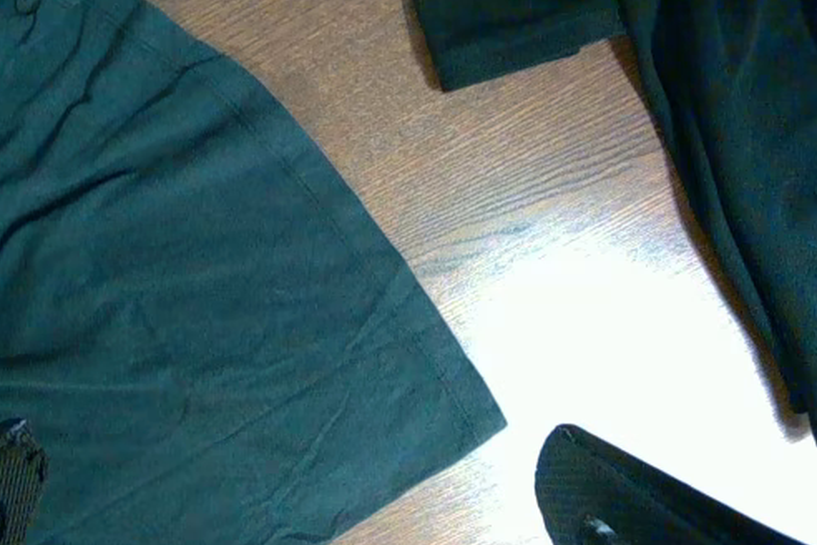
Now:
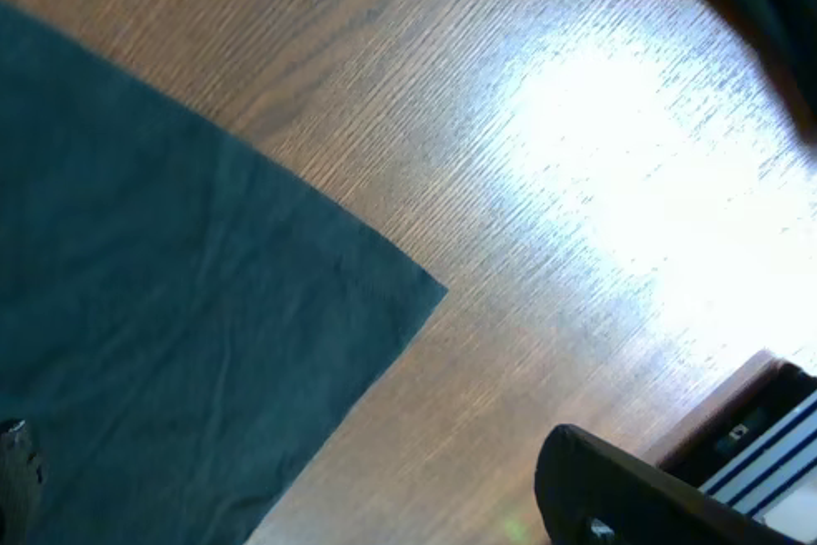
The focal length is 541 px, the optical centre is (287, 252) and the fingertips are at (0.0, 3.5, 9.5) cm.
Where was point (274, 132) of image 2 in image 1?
[433, 274]
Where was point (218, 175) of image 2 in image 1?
[390, 286]
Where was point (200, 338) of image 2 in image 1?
[329, 388]
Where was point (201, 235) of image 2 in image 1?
[364, 318]
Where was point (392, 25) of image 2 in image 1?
[527, 240]
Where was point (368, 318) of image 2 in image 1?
[446, 422]
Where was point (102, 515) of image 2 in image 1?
[192, 498]
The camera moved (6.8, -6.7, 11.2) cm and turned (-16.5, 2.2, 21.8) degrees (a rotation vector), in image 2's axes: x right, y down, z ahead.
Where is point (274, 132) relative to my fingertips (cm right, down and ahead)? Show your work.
Same point in image 1: (433, 274)
Lens distortion: small
Without the rotation = (433, 274) rotated by (16.5, -2.2, -21.8) degrees = (385, 65)
Parallax in x = 385 - 274 = 111 px
Pixels from centre = 385 - 287 = 98 px
Depth = (focal length * move right - pixels from centre * move ahead) / parallax = (541 * 6.8 - 98 * 11.2) / 111 = (3678.8 - 1097.6) / 111 = 2581.2 / 111 = 23.3 cm
Right of the camera = (x - centre x) * depth / focal length = (274 - 287) * 23.3 / 541 = -0.6 cm
Down from the camera = (y - centre y) * depth / focal length = (132 - 252) * 23.3 / 541 = -5.2 cm
Offset = (right, down, depth) - fingertips = (-0.6, -5.2, 23.3) - (0.0, 3.5, 9.5) = (-0.6, -8.7, 13.8) cm
Is that point where the fingertips would close? no
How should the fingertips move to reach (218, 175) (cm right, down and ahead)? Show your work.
Same point in image 1: (390, 286)
Lens distortion: small
Without the rotation = (390, 286) rotated by (16.5, -2.2, -21.8) degrees = (347, 94)
Parallax in x = 347 - 218 = 129 px
Pixels from centre = 347 - 287 = 60 px
Depth = (focal length * move right - pixels from centre * move ahead) / parallax = (541 * 6.8 - 60 * 11.2) / 129 = (3678.8 - 672) / 129 = 3006.8 / 129 = 23.3 cm
Right of the camera = (x - centre x) * depth / focal length = (218 - 287) * 23.3 / 541 = -3.0 cm
Down from the camera = (y - centre y) * depth / focal length = (175 - 252) * 23.3 / 541 = -3.3 cm
Offset = (right, down, depth) - fingertips = (-3.0, -3.3, 23.3) - (0.0, 3.5, 9.5) = (-3.0, -6.8, 13.8) cm
Is that point where the fingertips would close? no
